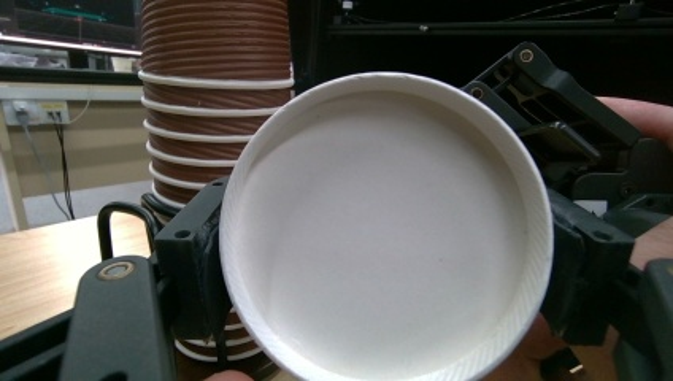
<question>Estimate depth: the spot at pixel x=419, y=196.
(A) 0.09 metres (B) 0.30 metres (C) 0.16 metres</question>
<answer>(A) 0.09 metres</answer>
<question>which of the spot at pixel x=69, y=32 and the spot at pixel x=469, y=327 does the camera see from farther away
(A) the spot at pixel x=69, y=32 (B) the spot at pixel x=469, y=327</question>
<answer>(A) the spot at pixel x=69, y=32</answer>
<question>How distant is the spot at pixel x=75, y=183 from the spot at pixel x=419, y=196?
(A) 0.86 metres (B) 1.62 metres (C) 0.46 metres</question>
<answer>(B) 1.62 metres</answer>
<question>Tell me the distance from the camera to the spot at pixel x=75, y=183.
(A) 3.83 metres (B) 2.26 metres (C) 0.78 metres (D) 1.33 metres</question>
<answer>(D) 1.33 metres</answer>
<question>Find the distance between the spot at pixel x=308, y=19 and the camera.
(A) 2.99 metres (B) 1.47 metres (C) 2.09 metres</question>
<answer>(B) 1.47 metres</answer>
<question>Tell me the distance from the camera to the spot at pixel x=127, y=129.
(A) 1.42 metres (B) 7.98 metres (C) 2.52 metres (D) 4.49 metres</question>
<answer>(A) 1.42 metres</answer>
